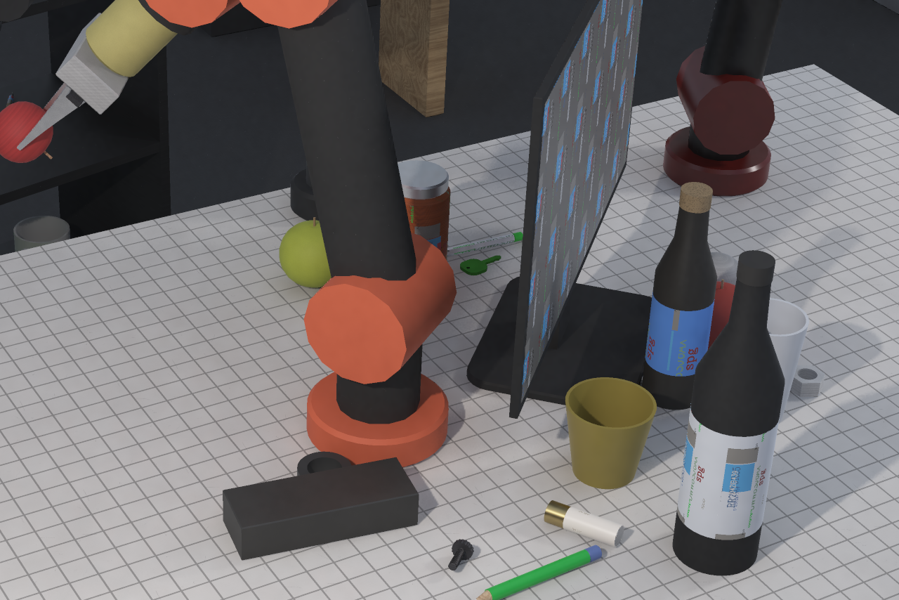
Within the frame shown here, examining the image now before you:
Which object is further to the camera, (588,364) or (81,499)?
(588,364)

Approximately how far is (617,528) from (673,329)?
0.24m

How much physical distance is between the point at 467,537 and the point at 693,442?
0.23m

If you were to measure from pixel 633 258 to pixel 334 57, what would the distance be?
2.053ft

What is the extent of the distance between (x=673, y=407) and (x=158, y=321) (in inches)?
21.11

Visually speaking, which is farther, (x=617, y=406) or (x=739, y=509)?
(x=617, y=406)

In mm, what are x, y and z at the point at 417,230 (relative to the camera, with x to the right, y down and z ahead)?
(-33, -72, 2132)

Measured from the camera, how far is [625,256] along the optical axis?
226.4 cm

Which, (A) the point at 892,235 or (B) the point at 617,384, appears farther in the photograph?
(A) the point at 892,235

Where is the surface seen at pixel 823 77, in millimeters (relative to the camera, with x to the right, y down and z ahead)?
(493, -293, 2688)

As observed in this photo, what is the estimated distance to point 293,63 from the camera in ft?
5.75

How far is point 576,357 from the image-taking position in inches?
81.28

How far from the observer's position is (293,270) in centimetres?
214.3

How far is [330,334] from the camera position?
1.85 metres

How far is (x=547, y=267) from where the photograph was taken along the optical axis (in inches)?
73.00

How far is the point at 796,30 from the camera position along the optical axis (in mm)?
4711

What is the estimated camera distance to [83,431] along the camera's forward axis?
6.343ft
